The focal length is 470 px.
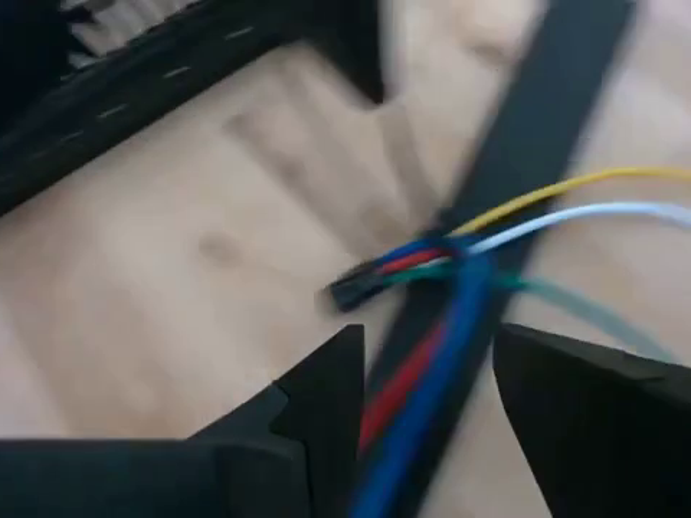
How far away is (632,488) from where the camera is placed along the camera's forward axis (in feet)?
0.182

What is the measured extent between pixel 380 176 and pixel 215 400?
145 millimetres

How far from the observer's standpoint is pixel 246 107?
286mm

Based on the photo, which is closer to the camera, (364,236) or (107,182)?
(364,236)

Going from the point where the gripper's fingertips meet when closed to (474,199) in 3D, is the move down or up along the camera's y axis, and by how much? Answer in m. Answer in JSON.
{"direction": "up", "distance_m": 0.050}

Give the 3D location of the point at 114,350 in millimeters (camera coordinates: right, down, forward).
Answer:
(-124, 49, 261)

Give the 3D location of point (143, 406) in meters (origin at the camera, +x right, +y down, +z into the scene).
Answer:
(-0.104, 0.076, 0.248)

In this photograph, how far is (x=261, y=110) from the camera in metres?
0.283

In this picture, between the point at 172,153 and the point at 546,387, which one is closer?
the point at 546,387

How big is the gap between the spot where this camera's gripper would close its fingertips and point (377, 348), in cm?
12.2

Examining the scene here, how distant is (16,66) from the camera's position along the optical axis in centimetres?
25.9

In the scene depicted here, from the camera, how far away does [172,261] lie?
268 millimetres

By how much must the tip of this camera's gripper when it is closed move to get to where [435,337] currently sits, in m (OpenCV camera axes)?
(0.024, 0.019, 0.113)

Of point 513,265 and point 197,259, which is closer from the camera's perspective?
point 513,265

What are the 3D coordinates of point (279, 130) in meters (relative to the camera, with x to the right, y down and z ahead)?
(-0.038, -0.075, 0.276)

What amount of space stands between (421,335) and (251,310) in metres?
0.091

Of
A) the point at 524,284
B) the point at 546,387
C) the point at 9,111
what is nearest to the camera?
the point at 546,387

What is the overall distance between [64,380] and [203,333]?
0.082m

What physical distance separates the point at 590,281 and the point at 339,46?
15.9cm

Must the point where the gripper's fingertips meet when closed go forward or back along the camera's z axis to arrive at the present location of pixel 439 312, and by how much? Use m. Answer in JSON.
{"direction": "forward", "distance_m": 0.116}

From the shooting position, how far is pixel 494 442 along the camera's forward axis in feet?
0.672

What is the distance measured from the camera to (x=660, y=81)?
0.234 m

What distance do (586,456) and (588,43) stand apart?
0.251 metres

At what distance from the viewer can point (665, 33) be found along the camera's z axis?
24.0cm

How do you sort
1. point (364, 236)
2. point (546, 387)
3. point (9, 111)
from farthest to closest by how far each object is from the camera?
point (9, 111) > point (364, 236) > point (546, 387)

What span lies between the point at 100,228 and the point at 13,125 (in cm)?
6.9

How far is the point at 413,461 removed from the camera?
208 mm
